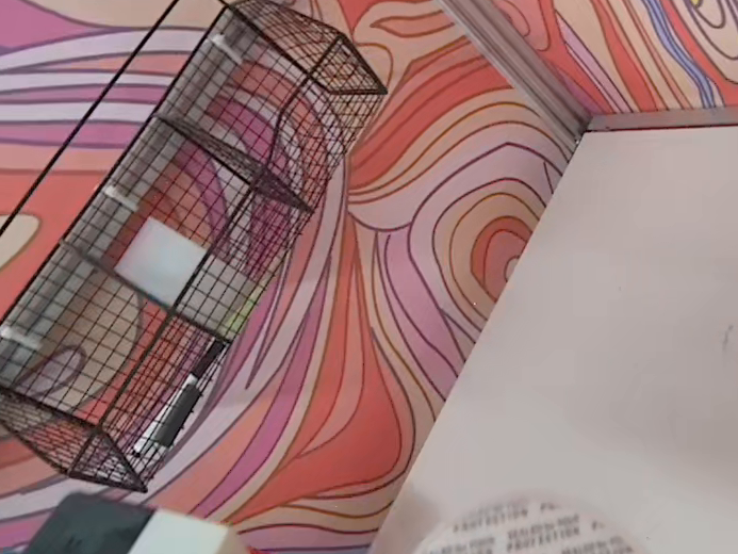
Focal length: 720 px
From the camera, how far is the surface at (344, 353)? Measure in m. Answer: About 0.824m from the camera.
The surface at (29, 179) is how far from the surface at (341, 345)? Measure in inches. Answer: Best guess: 12.7in.
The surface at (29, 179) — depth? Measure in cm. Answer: Maybe 68.0cm.
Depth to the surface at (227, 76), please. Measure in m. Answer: Close to 0.706m.
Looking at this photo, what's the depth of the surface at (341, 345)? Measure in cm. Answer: I'd say 82.1cm.
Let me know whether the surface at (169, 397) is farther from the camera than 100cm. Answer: No
